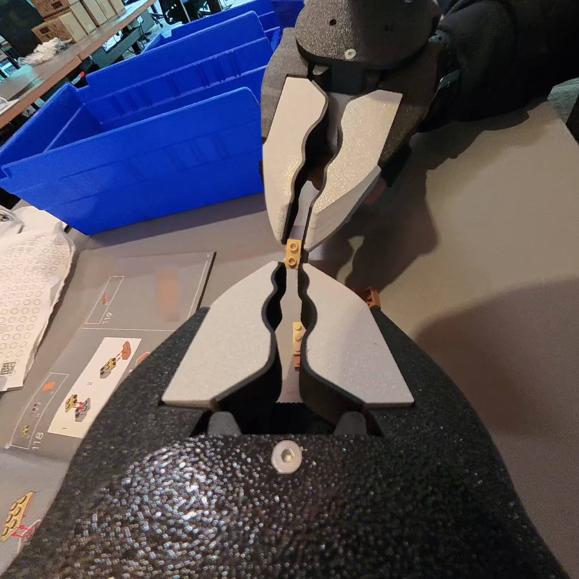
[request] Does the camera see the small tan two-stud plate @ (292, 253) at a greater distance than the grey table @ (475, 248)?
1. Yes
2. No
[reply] 2.
